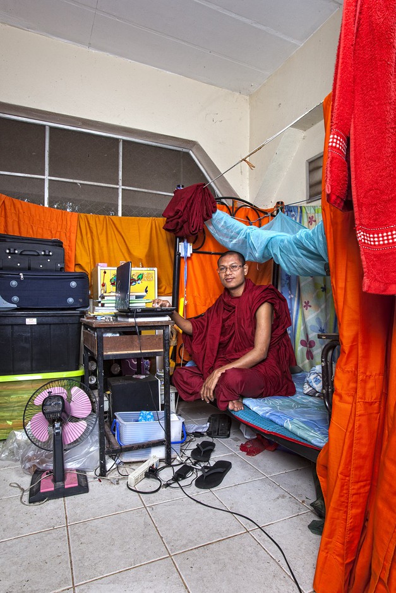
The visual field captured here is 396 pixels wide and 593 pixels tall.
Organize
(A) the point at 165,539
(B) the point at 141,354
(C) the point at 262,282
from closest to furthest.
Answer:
(A) the point at 165,539 < (B) the point at 141,354 < (C) the point at 262,282

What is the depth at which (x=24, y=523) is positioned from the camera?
157 centimetres

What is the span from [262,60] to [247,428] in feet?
11.4

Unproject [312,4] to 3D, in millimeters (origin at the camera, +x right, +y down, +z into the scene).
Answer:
(930, -2376, 2990)

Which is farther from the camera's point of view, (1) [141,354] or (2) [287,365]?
(2) [287,365]

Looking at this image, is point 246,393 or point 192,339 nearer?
point 246,393

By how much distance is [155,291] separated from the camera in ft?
10.6

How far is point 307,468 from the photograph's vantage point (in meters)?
2.15

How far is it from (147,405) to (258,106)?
3.44 m

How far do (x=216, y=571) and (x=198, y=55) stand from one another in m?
4.06

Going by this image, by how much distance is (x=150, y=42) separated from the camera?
342 cm

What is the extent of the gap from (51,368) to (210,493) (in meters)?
1.36

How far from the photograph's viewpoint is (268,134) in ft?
12.8

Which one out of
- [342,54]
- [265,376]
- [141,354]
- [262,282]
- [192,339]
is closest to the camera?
[342,54]

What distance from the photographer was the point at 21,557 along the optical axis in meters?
1.36

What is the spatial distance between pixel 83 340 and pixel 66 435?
787mm

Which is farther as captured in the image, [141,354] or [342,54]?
[141,354]

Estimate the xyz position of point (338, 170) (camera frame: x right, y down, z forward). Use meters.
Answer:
(0.39, -0.35, 1.01)

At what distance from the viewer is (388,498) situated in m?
0.97

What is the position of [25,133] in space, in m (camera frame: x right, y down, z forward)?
(-1.58, -1.50, 3.37)

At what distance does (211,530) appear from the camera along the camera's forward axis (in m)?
1.53

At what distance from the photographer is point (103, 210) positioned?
3.64 metres

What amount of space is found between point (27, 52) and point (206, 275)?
2530 mm
